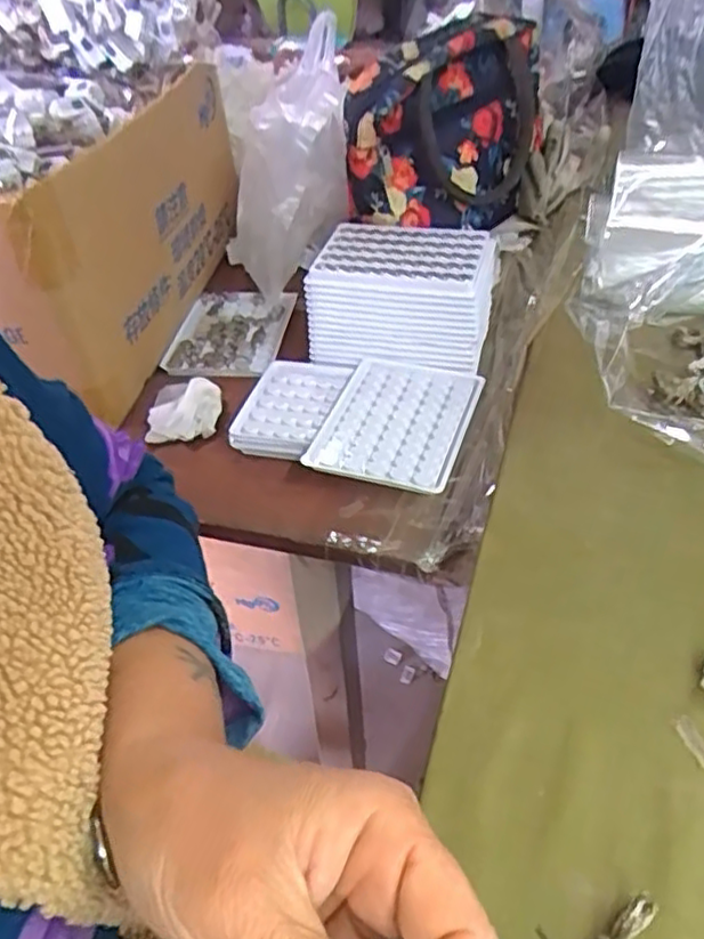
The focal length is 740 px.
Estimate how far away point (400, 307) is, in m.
0.537
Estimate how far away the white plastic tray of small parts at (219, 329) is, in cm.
63.8
